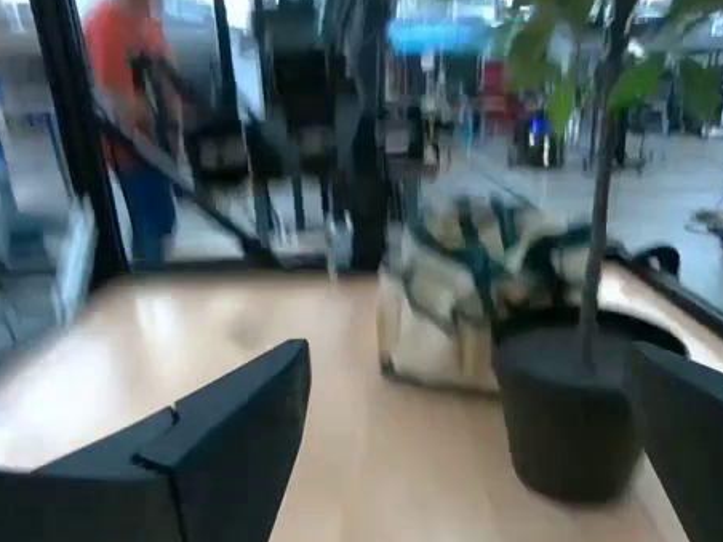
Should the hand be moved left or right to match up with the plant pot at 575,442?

right

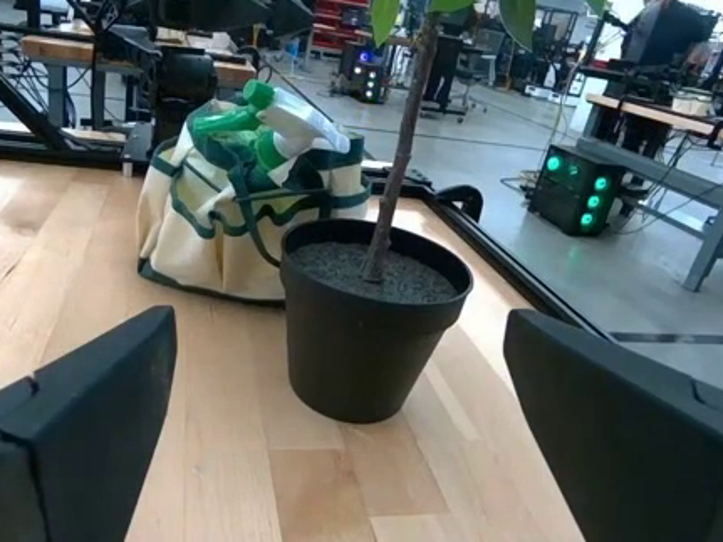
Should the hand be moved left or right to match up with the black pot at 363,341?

right

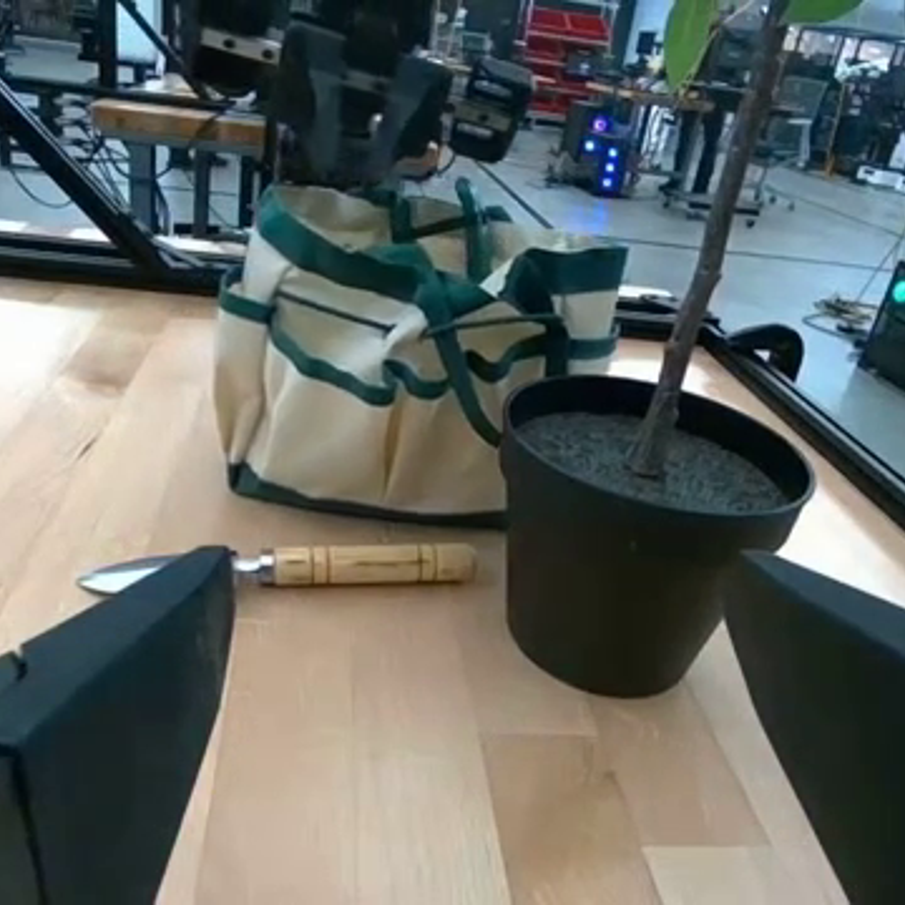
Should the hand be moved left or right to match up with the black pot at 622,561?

right

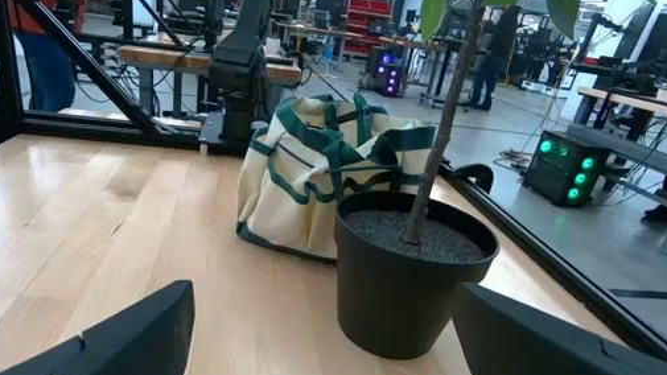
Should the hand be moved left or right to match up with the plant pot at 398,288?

right

